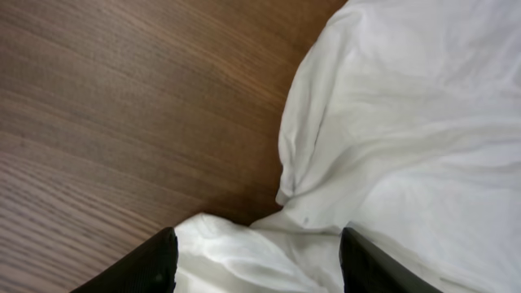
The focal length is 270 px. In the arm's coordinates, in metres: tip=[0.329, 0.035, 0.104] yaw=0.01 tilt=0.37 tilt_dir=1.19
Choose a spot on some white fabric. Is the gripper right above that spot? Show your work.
White fabric: at (400, 137)
Spot straight below the gripper: (238, 172)
Offset right in the picture ≈ 0.140 m
Offset up in the picture ≈ 0.028 m
Picture right, in the arm's axes = (cos(yaw), sin(yaw)) = (cos(0.01), sin(0.01)) = (1.000, 0.010)
Picture up, in the arm's axes = (-sin(yaw), cos(yaw)) = (-0.010, 1.000)
Move = offset right × picture right + offset up × picture up = 0.140 × (1.000, 0.010) + 0.028 × (-0.010, 1.000) = (0.140, 0.029) m
Target = tip + move = (0.329, 0.035) + (0.140, 0.029) = (0.469, 0.064) m
Distance to move = √(0.140² + 0.029²) = 0.143 m
Lined up (within 0.02 m)? 0.143 ≥ 0.02, so no
